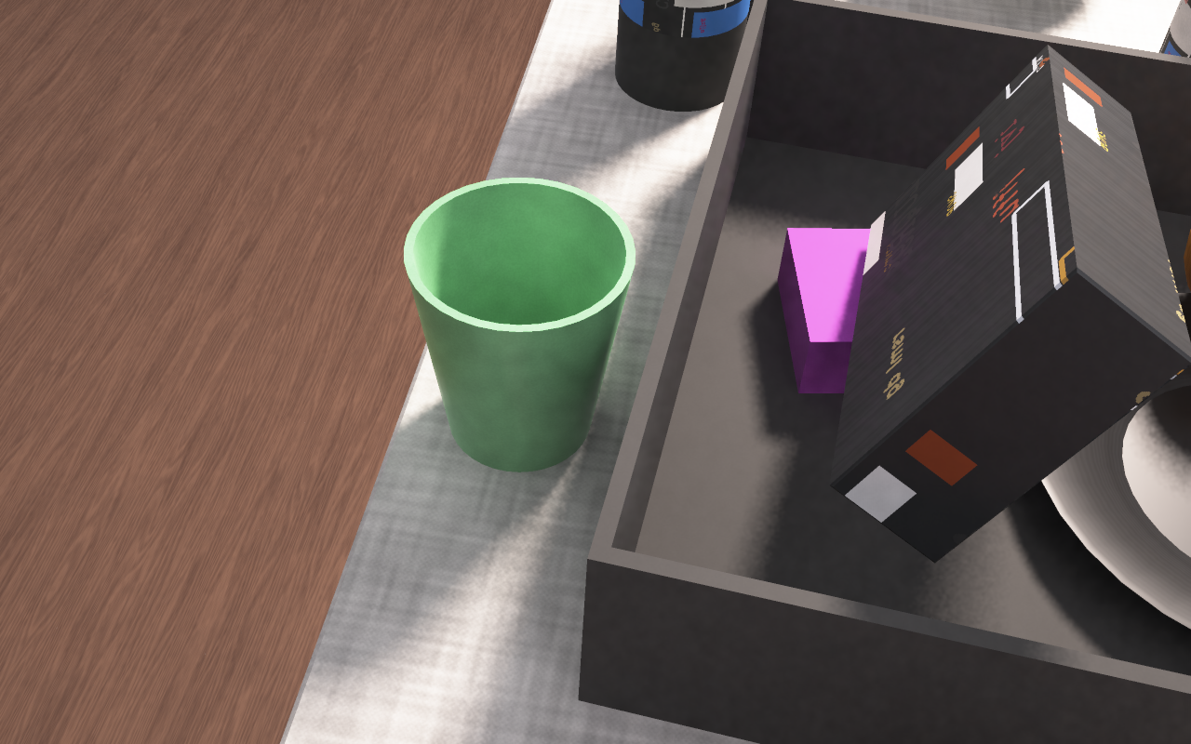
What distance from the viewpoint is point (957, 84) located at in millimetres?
550

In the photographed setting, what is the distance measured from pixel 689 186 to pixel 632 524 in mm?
218

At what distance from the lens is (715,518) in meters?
0.445

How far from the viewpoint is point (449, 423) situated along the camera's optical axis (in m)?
0.462

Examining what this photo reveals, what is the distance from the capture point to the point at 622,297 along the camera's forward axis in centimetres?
41.2

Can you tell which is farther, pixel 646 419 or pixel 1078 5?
pixel 1078 5

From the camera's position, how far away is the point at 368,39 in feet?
7.302

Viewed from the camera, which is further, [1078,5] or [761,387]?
[1078,5]

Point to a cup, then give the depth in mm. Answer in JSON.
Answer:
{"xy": [519, 279], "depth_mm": 466}

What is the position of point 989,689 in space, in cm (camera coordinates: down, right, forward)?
(8.4, 10.4, 34.3)

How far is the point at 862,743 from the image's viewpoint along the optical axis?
1.239 ft

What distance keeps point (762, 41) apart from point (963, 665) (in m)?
0.310

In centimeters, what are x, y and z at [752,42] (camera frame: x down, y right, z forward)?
(-13.1, 6.2, 51.8)

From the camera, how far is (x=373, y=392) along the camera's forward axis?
1673 millimetres

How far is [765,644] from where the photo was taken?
0.353 meters

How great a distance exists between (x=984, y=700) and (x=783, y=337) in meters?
0.191

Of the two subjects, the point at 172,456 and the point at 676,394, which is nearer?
the point at 676,394

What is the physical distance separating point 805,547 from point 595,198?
137 millimetres
